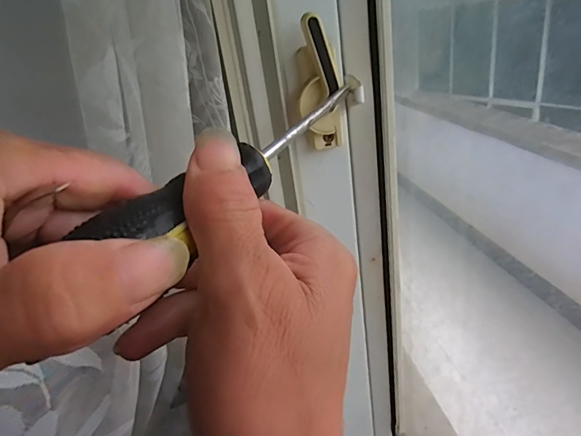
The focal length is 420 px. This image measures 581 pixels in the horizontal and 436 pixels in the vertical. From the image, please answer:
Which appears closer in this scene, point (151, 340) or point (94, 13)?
point (151, 340)

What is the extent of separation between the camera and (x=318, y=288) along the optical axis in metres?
0.141

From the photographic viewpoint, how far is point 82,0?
16.66 inches

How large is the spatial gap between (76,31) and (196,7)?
260 mm

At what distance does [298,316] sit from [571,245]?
7.651ft

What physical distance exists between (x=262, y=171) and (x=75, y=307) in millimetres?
94

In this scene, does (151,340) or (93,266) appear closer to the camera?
(93,266)

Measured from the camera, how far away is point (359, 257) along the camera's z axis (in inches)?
12.64

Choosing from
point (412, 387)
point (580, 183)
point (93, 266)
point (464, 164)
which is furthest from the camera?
point (464, 164)

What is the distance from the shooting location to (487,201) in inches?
98.73

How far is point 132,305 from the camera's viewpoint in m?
0.120

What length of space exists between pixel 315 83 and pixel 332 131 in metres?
0.032

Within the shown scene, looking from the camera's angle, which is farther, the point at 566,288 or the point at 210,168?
the point at 566,288

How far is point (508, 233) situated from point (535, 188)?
361 millimetres

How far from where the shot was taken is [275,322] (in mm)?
127

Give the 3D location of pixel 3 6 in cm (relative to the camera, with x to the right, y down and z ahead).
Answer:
(-23.8, -17.6, 36.3)

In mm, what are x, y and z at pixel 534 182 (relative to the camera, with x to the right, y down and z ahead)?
(1269, -184, 2130)

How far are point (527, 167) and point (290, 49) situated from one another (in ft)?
7.466

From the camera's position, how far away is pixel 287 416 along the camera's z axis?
0.127 m

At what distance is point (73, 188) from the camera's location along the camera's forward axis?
0.143m

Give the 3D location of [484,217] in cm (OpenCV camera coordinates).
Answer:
(120.2, -0.2, 255.0)

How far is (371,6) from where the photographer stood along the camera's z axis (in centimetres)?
24.8

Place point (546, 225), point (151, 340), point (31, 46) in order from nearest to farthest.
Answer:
point (151, 340)
point (31, 46)
point (546, 225)
